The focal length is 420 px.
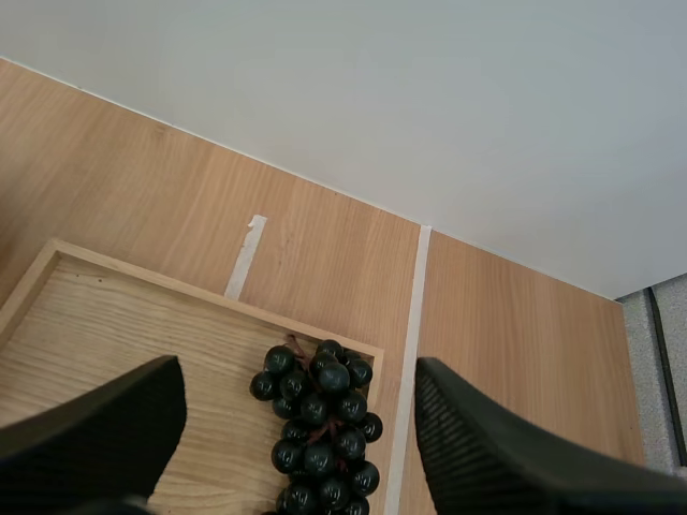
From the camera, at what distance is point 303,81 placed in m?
0.313

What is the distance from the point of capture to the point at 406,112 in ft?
1.044

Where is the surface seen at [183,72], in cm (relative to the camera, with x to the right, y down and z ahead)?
(-13.0, -15.1, 32.8)

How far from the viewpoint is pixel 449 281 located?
42.1 centimetres

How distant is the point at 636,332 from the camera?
471 mm

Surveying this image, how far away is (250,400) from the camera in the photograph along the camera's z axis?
0.303 metres

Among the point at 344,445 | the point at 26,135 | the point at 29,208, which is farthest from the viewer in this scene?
the point at 26,135

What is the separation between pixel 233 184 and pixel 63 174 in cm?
13.4

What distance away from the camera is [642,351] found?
1.504ft

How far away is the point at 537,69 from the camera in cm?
26.7

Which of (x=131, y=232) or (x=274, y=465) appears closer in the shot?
(x=274, y=465)

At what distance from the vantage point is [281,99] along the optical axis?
0.332 m

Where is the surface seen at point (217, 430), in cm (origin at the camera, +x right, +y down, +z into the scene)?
(-9.0, 11.8, 28.8)

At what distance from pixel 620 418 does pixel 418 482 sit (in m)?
0.247

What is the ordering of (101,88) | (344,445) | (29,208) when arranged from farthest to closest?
(101,88) → (29,208) → (344,445)

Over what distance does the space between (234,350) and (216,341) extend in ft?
0.049

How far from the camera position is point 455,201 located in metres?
0.397

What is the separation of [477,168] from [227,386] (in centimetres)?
26.7

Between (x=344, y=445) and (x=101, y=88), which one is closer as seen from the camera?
(x=344, y=445)

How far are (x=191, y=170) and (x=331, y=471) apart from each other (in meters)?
0.275

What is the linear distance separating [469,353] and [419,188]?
0.164 m

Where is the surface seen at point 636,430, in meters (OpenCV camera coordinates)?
(0.299, 0.175, 0.425)

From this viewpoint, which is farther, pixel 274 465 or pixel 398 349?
pixel 398 349
